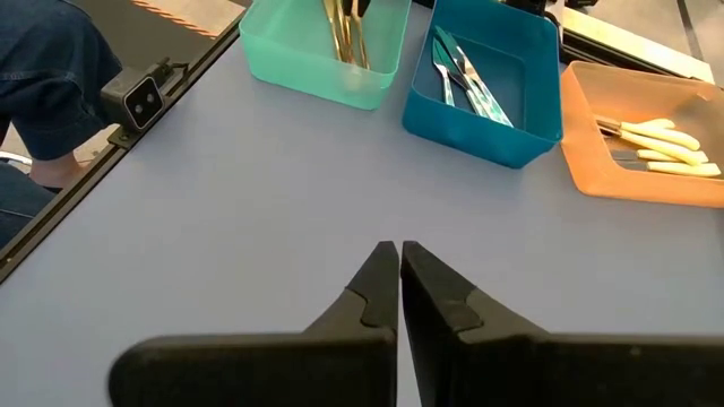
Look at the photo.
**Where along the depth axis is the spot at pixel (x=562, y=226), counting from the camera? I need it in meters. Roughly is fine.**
0.44 m

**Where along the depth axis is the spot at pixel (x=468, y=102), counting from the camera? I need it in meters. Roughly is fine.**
0.52 m

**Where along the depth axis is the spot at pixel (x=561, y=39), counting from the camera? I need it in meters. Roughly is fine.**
0.61 m

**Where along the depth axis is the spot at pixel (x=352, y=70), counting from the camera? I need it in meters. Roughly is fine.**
0.41 m

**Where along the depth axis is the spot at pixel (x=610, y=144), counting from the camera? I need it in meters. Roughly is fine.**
0.53 m

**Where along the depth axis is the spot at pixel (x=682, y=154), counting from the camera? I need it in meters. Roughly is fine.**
0.51 m

